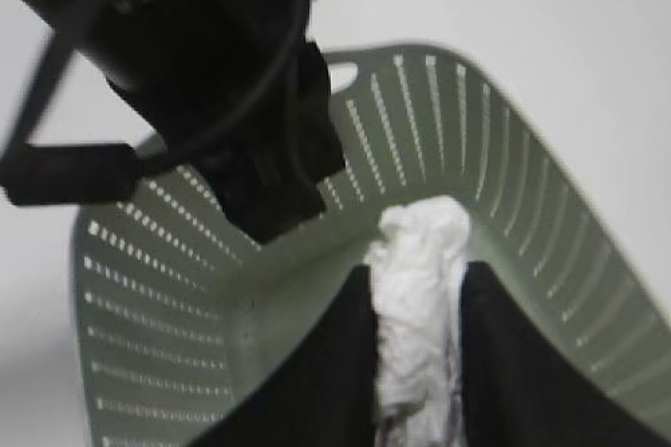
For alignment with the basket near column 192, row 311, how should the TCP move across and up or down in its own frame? 9.4 centimeters left and 9.0 centimeters down.
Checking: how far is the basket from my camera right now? 27.6 centimeters.
